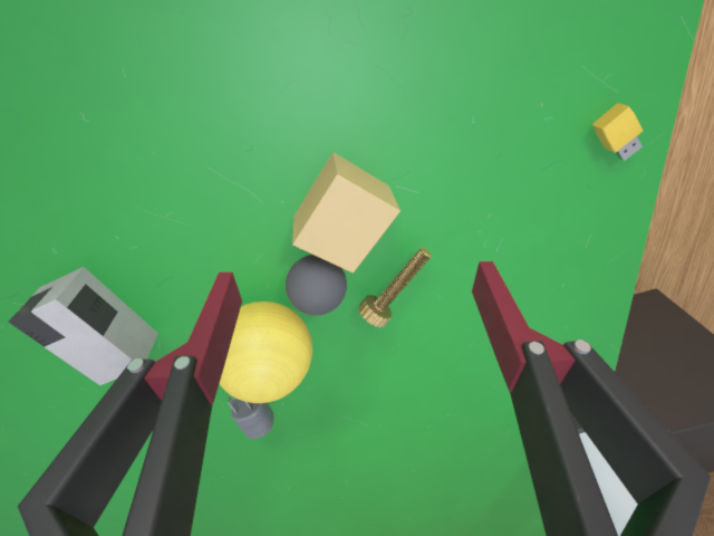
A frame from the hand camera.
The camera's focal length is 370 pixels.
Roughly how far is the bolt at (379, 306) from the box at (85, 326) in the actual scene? 184 mm
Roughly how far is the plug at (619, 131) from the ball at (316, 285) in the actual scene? 197 mm
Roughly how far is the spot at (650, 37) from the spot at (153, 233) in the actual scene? 301 mm
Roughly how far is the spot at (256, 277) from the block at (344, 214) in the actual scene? 94 mm
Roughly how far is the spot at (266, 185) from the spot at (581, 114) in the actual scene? 190 mm
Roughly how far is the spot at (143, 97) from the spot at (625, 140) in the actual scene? 267 mm
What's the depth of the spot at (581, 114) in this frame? 215 mm
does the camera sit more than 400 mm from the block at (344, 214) no
